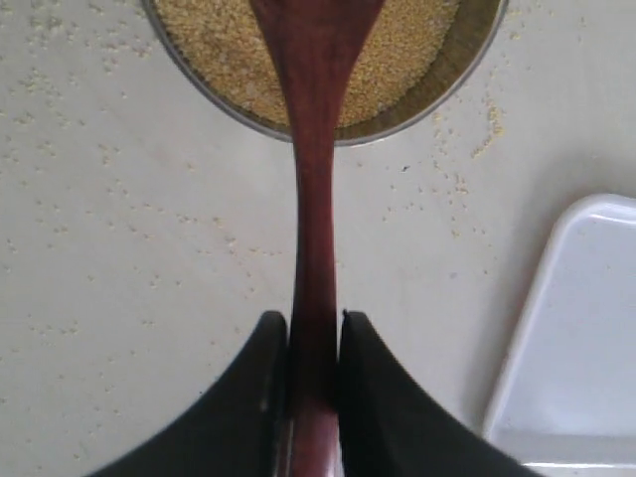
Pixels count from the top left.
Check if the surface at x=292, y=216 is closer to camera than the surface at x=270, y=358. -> No
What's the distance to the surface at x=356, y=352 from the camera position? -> 95 mm
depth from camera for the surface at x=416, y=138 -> 264 mm
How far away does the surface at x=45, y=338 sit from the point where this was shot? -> 249 mm
